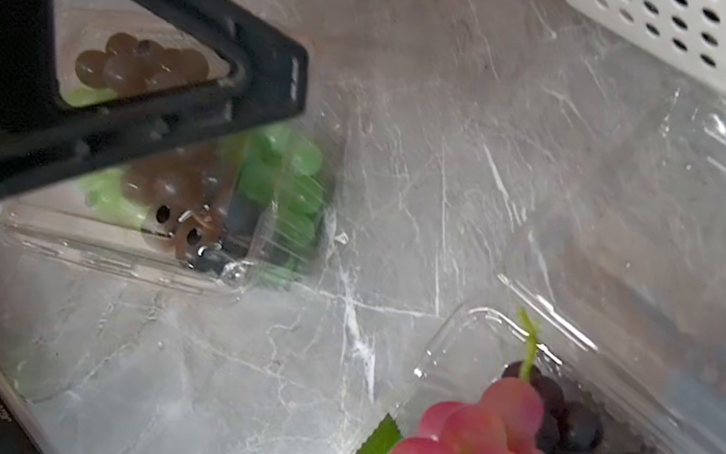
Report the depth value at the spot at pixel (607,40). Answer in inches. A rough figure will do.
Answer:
12 in.
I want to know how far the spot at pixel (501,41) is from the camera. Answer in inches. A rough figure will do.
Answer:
13 in.
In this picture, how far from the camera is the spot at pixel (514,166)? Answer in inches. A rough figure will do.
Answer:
12 in.
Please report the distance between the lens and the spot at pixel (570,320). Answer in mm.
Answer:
264 mm.
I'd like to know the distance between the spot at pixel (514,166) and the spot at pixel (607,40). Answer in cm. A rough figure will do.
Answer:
8 cm.
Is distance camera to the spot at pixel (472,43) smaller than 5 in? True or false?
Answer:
False.
